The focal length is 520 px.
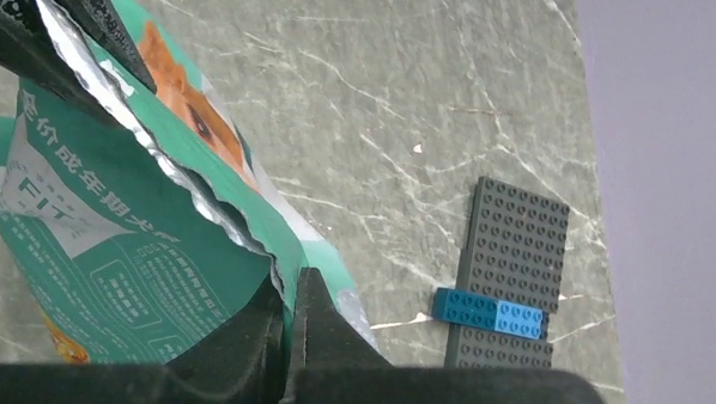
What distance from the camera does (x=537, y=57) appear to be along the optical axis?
660mm

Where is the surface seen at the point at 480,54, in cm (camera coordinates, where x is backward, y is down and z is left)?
(-61.9, -17.2, -14.1)

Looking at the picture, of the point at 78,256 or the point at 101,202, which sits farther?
the point at 78,256

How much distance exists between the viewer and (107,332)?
0.725 ft

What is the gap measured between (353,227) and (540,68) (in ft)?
1.085

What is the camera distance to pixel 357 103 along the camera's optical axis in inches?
21.02

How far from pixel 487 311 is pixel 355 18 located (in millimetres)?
332

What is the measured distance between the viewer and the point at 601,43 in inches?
27.06

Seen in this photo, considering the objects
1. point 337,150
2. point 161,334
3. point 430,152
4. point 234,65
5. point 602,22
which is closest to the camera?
point 161,334

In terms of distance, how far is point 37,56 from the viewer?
0.103m

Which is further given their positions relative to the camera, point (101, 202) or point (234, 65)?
point (234, 65)

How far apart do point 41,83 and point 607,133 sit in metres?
0.689

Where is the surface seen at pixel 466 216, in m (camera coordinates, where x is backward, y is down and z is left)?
(-0.580, 0.017, -0.117)

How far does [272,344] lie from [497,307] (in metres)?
0.487

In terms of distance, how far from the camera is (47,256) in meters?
0.209

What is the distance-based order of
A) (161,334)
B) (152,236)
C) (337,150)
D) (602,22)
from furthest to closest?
(602,22) > (337,150) > (161,334) > (152,236)

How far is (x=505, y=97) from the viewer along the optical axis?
62.8 cm

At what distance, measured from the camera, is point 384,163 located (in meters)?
0.541

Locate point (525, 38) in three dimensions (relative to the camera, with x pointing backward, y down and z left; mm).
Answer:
(-655, -200, -203)

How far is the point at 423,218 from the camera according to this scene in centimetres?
55.4

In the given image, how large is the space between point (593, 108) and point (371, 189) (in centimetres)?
35.0

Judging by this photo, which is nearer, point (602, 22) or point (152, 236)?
point (152, 236)

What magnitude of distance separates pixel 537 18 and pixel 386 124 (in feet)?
0.895
